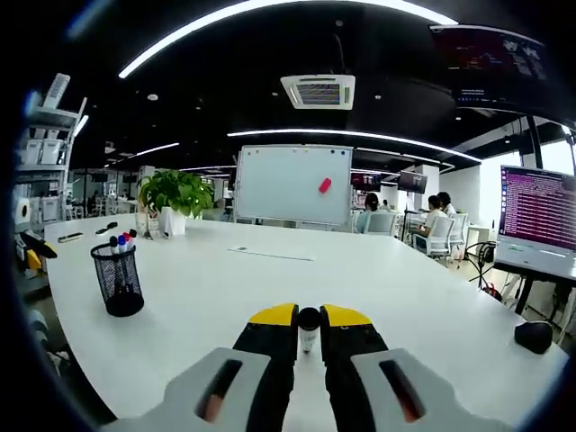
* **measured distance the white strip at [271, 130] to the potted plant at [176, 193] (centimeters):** 391
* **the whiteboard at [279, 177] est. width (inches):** 23
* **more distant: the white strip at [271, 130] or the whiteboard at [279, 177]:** white strip
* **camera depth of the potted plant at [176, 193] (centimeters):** 65
